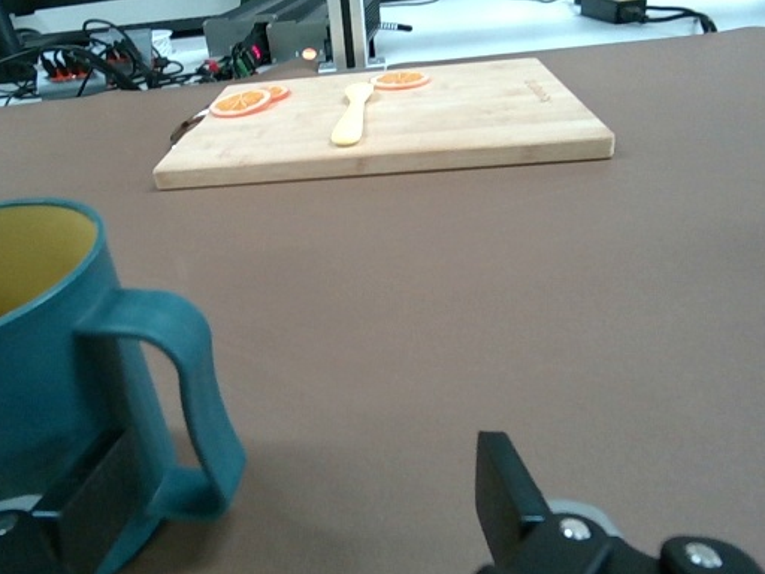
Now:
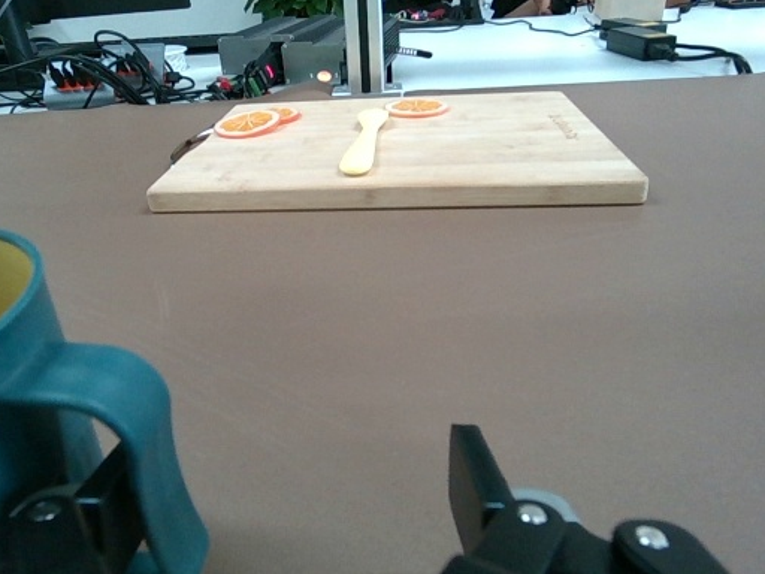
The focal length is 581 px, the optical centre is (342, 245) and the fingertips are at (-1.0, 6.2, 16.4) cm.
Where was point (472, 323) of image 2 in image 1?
[462, 273]
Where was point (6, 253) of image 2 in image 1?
[70, 217]
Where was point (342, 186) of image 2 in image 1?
[335, 156]
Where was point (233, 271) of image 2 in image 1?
[241, 238]
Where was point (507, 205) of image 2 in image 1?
[487, 165]
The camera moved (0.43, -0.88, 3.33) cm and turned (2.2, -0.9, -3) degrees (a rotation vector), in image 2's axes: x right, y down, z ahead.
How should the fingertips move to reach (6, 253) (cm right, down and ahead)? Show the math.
Same point in image 1: (70, 217)
Lens distortion: small
Corrected for the turn = (70, 217) rotated by (-2.2, 0.9, 3) degrees = (83, 226)
Parallax in x = 83 − 6 = 77 px
Pixels from centre = 83 − 342 = -259 px
Depth = (focal length × move right − pixels from centre × move ahead) ÷ parallax = (581 × 0.43 − (-259) × 3.33) ÷ 77 = (249.83 − (-862.47)) ÷ 77 = 1112.3 ÷ 77 = 14.4 cm
Right of the camera = (x − centre x) × depth ÷ focal length = (6 − 342) × 14.4 ÷ 581 = -8.3 cm
Down from the camera = (y − centre y) × depth ÷ focal length = (253 − 245) × 14.4 ÷ 581 = 0.2 cm
From the fingertips = (right, down, depth) − fingertips = (-8.3, 0.2, 14.4) − (-1.0, 6.2, 16.4) = (-7.3, -6.0, -2.0) cm
Between the fingers? no
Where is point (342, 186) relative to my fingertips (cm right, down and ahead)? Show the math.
Same point in image 1: (335, 156)
Lens distortion: small
Corrected for the turn = (335, 156) rotated by (-2.2, 0.9, 3) degrees = (348, 179)
Parallax in y = 179 − 186 = -7 px, too small to triangulate
Estimated depth ≈ 38.3 cm
Right of the camera = (x − centre x) × depth ÷ focal length = (342 − 342) × 38.3 ÷ 581 = 0.0 cm
Down from the camera = (y − centre y) × depth ÷ focal length = (186 − 245) × 38.3 ÷ 581 = -3.9 cm
From the fingertips = (right, down, depth) − fingertips = (0.0, -3.9, 38.3) − (-1.0, 6.2, 16.4) = (1.0, -10.1, 21.9) cm
Between the fingers? no
